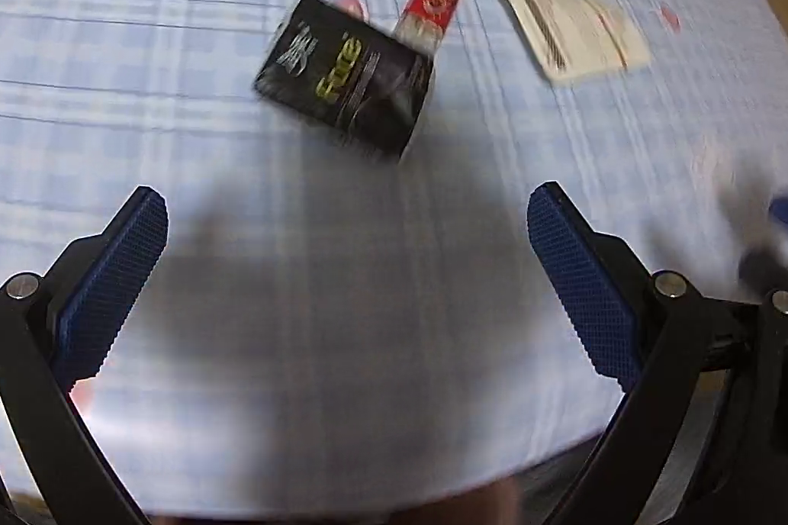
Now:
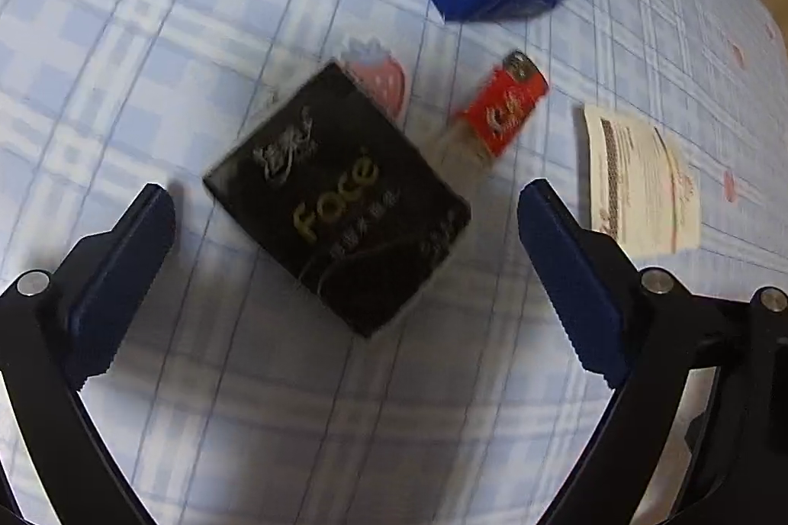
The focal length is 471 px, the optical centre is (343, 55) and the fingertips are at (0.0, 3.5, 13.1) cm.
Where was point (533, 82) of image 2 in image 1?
out of view
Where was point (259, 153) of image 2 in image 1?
[282, 58]
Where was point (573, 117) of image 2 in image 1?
out of view
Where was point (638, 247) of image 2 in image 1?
[585, 68]
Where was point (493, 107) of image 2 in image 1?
out of view
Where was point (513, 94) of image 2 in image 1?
out of view
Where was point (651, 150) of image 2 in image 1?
[573, 2]
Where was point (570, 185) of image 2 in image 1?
[510, 39]
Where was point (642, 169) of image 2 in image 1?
[569, 16]
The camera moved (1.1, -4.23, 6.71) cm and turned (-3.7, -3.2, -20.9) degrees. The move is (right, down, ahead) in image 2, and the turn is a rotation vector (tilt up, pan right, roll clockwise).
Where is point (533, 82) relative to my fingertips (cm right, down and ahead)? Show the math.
Match in image 1: out of view, so can't triangulate
Depth ≈ 17.7 cm
Right of the camera ≈ 7.6 cm
Down from the camera ≈ 1.1 cm
From the fingertips = (right, down, depth) - fingertips = (7.6, 1.1, 17.7) - (0.0, 3.5, 13.1) = (7.6, -2.4, 4.6) cm
Between the fingers? no
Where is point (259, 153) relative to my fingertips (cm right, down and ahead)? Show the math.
Match in image 1: (282, 58)
Lens distortion: small
Corrected for the turn = (282, 58) rotated by (3.7, 3.2, 20.9) degrees = (316, 11)
Parallax in y = 11 - 153 = -142 px
Pixels from centre = 11 - 55 = -44 px
Depth = (focal length · move down - pixels from centre · move ahead) / parallax = (471 · (-4.23) - (-44) · 6.71) / (-142) = (-1992.33 - (-295.24)) / (-142) = -1697.09 / (-142) = 12.0 cm
Right of the camera = (x - centre x) · depth / focal length = (259 - 343) · 12.0 / 471 = -2.1 cm
Down from the camera = (y - centre y) · depth / focal length = (153 - 55) · 12.0 / 471 = 2.5 cm
From the fingertips = (right, down, depth) - fingertips = (-2.1, 2.5, 12.0) - (0.0, 3.5, 13.1) = (-2.1, -1.0, -1.1) cm
Between the fingers? maybe
